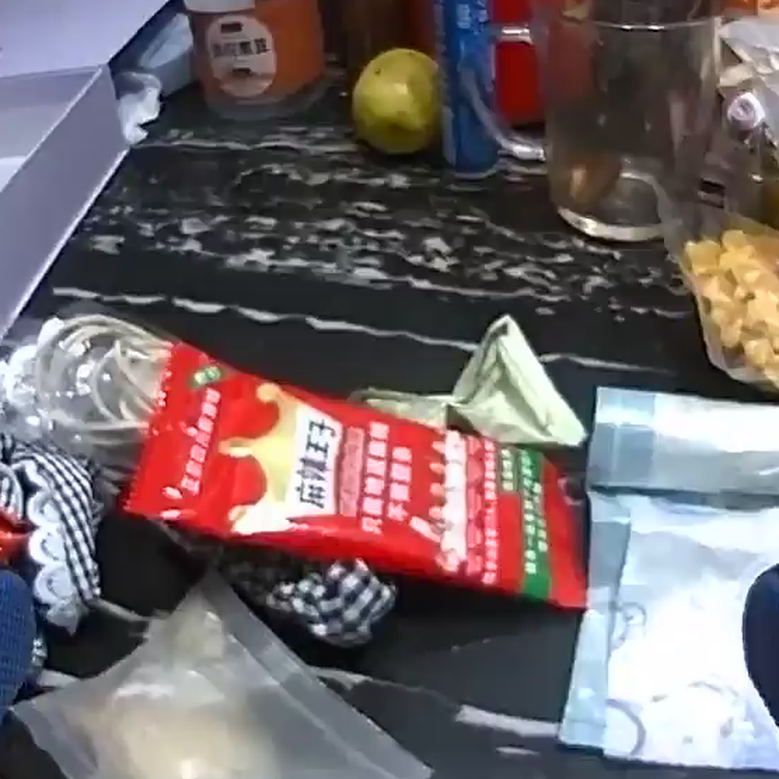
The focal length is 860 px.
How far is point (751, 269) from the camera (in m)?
0.29
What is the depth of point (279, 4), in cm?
48.4
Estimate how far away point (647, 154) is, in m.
0.36
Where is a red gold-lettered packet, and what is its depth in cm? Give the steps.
Position in the image: (247, 457)
Endpoints: (147, 425), (581, 556)
Size in the image = √((581 − 147)² + (556 − 425)²) = 453 px
Physical size ≈ 13.9 cm
Depth = focal length × physical size / size in the image = 860 × 13.9 / 453 = 26.4 cm
